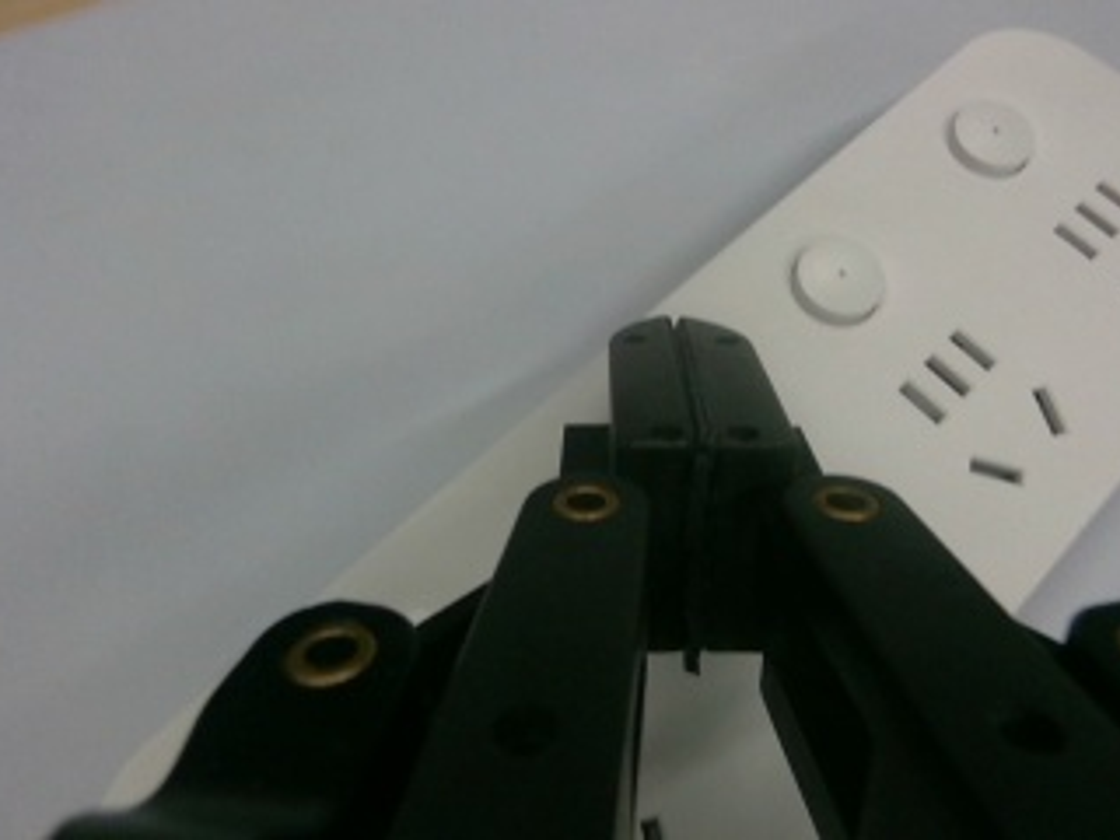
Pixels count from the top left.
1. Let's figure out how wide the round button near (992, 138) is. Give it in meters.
0.015 meters
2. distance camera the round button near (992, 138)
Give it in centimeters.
13.1 centimeters
